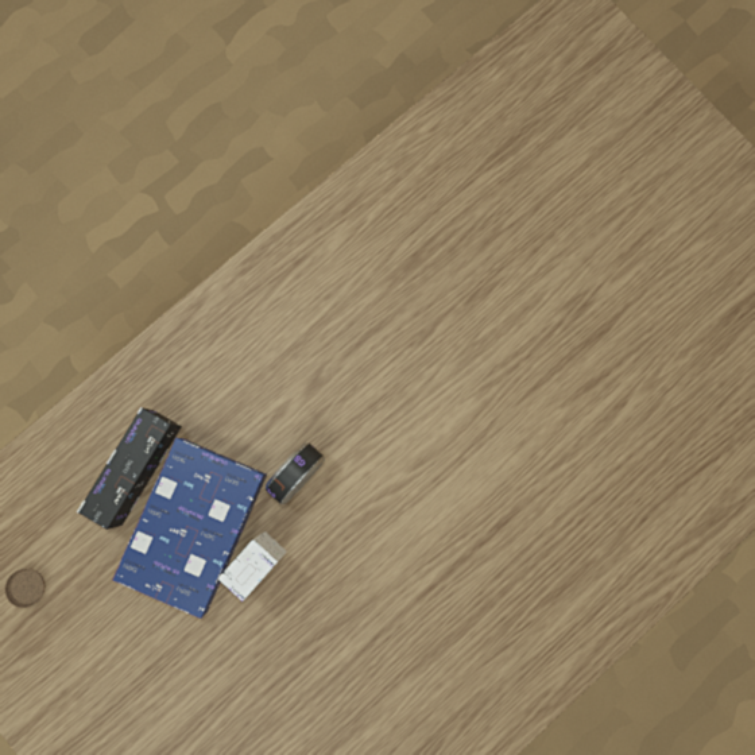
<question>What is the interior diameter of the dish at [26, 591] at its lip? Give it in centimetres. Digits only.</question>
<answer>5.0</answer>
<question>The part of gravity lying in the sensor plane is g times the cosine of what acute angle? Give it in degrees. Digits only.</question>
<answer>83</answer>
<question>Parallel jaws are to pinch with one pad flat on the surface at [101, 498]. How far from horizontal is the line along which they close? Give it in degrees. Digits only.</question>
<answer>90</answer>
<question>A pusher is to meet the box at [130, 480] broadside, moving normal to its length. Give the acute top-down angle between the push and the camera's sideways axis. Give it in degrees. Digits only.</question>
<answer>26</answer>
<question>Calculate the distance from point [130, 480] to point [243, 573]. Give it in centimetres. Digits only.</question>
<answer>19.6</answer>
